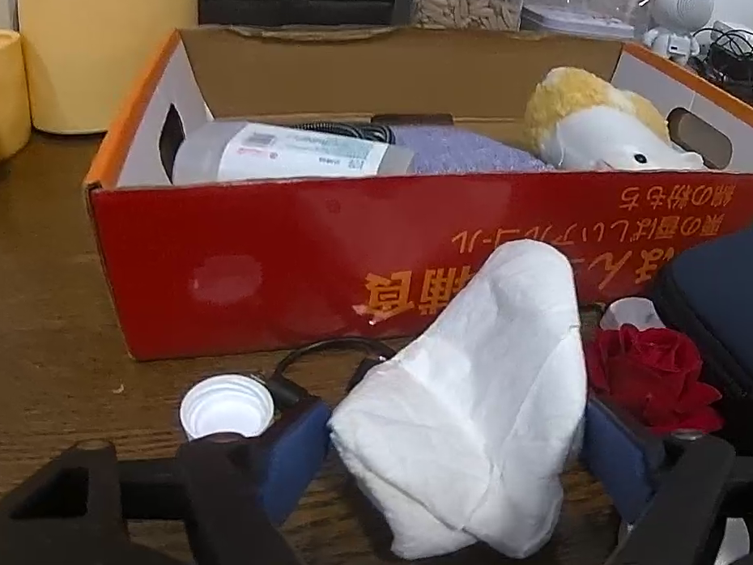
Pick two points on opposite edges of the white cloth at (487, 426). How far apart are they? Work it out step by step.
Physical size ≈ 6.5 cm
Edges: (388, 523), (580, 338)
Apparent size = √((580 - 388)² + (523 - 338)²) = 267 px
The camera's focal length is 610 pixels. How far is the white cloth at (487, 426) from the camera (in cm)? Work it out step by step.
Distance = focal length · physical size / apparent size = 610 · 6.5 / 267 = 14.9 cm
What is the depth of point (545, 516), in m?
0.136
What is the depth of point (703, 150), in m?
0.360
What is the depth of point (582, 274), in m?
0.234
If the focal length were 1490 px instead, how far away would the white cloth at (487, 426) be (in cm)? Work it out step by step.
Distance = focal length · physical size / apparent size = 1490 · 6.5 / 267 = 36.3 cm
